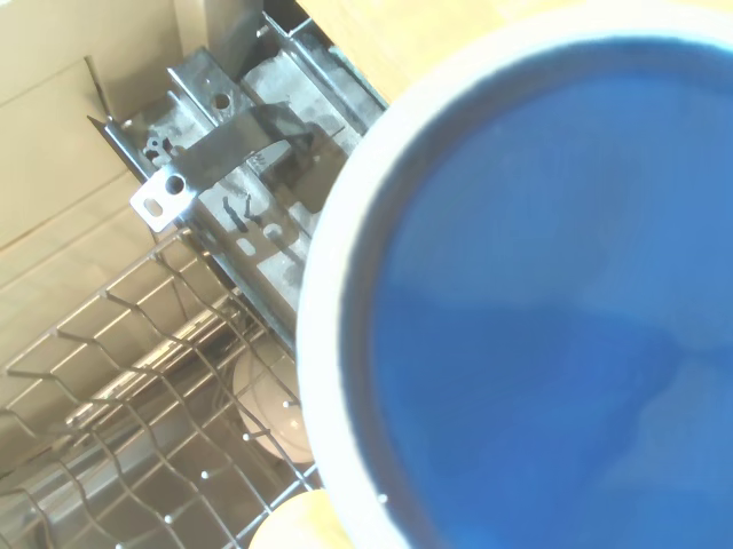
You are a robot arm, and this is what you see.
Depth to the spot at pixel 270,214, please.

About 333 millimeters

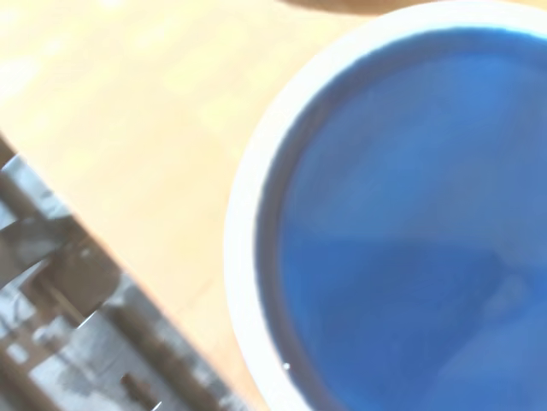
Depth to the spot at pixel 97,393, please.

About 246 millimeters

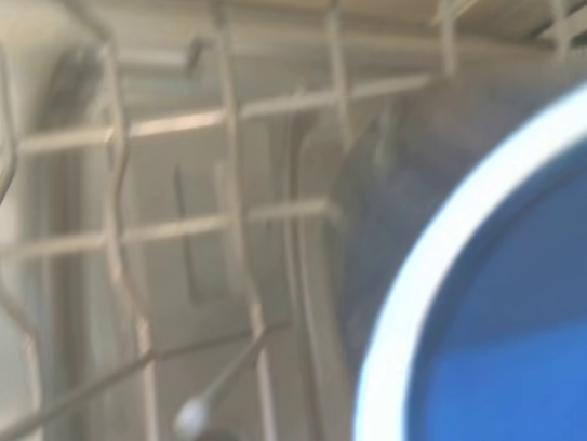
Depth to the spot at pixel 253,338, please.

About 283 millimeters

